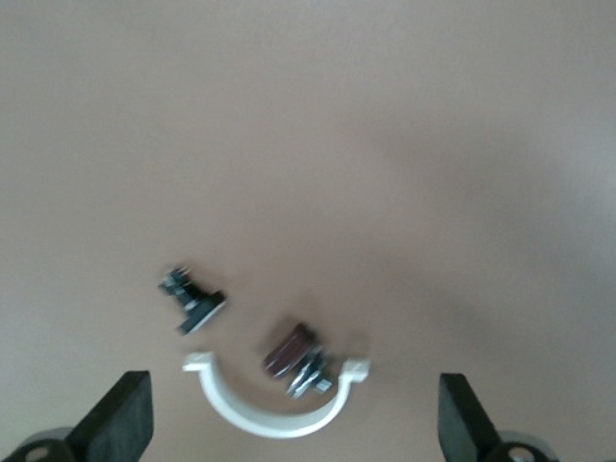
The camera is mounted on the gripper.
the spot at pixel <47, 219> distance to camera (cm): 53
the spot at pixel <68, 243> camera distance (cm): 54
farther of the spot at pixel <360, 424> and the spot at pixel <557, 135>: spot at pixel <360, 424>
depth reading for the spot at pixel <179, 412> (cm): 60
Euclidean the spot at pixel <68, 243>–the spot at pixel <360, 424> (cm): 38
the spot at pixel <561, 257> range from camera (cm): 45
